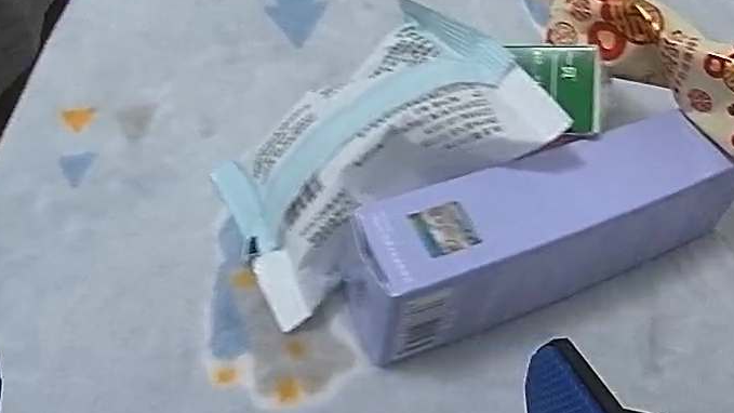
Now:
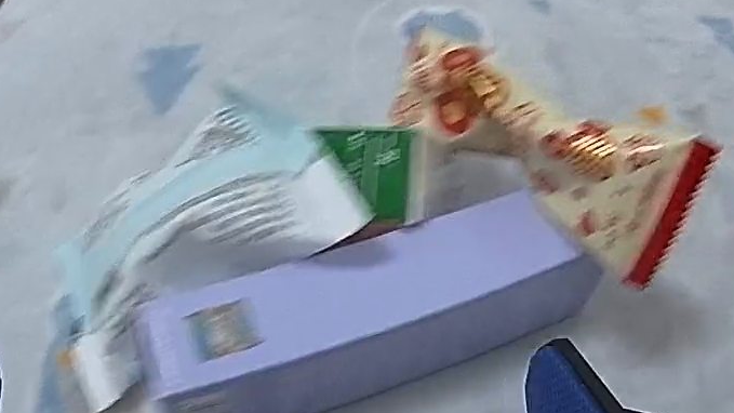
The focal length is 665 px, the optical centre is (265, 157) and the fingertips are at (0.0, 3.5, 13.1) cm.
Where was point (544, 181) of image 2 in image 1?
[698, 100]
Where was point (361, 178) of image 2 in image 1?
[550, 90]
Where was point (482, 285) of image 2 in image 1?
[658, 190]
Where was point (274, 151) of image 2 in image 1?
[465, 64]
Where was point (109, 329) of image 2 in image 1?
[307, 240]
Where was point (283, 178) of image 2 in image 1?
[482, 87]
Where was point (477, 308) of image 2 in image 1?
[650, 214]
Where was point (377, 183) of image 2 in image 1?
[561, 96]
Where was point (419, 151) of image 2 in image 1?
[596, 68]
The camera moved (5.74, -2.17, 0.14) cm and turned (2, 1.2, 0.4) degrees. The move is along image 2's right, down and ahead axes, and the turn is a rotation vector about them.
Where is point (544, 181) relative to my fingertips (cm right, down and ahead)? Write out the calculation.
Same point in image 1: (698, 100)
Lens distortion: too large to triangulate
Estimated depth ≈ 19.5 cm
Right of the camera ≈ 8.7 cm
Down from the camera ≈ 0.8 cm
From the fingertips = (right, down, depth) − fingertips = (8.7, 0.8, 19.5) − (0.0, 3.5, 13.1) = (8.7, -2.7, 6.4) cm
If I closed now, would that point be between the fingertips? no
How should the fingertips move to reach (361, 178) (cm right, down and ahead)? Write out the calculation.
Same point in image 1: (550, 90)
Lens distortion: too large to triangulate
Estimated depth ≈ 20.3 cm
Right of the camera = (x − centre x) × depth / focal length = (361 − 265) × 20.3 / 665 = 2.9 cm
Down from the camera = (y − centre y) × depth / focal length = (178 − 157) × 20.3 / 665 = 0.6 cm
From the fingertips = (right, down, depth) − fingertips = (2.9, 0.6, 20.3) − (0.0, 3.5, 13.1) = (2.9, -2.9, 7.2) cm
If I closed now, would that point be between the fingertips? no
